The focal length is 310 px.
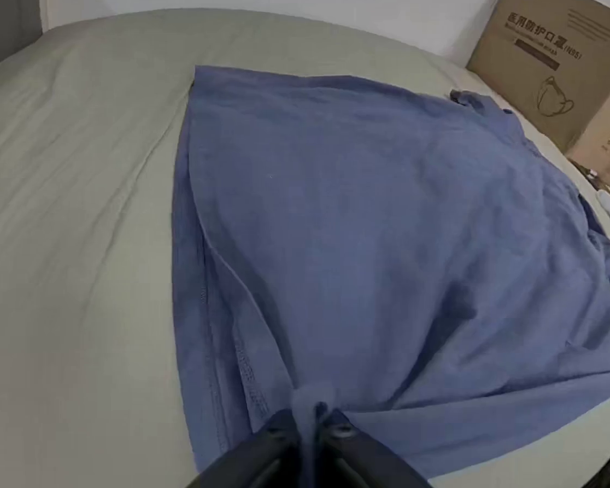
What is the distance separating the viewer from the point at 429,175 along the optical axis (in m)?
0.275

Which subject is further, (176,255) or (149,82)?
(149,82)

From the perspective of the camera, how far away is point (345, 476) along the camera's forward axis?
63mm

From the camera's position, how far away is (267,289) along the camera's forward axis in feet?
0.539

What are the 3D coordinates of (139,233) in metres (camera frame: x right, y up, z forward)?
(-0.103, 0.009, 0.178)

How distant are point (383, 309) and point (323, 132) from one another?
0.182 metres

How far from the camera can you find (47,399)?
0.104m

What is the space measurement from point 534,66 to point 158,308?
3.898ft

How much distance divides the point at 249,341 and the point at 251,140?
0.176m

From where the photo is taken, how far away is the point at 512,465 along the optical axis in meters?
0.127

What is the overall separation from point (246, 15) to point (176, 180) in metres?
0.797

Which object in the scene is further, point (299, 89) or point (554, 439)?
point (299, 89)

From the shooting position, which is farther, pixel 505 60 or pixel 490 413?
pixel 505 60

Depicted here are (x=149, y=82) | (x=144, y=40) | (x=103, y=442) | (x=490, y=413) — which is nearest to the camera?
(x=103, y=442)

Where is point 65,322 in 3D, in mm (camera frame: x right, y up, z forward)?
(-129, -38, 131)

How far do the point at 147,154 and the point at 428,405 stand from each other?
0.875ft

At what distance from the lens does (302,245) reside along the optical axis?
19.0cm

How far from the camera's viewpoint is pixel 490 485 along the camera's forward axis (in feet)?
0.389

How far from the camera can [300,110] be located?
0.998 feet

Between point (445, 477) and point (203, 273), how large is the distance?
0.173 metres

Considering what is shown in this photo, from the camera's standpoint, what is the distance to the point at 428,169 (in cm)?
28.1

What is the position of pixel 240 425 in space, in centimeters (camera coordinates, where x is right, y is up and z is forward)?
(-2.9, -7.9, 11.9)

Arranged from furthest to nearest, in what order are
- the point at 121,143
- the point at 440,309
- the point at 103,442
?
1. the point at 121,143
2. the point at 440,309
3. the point at 103,442
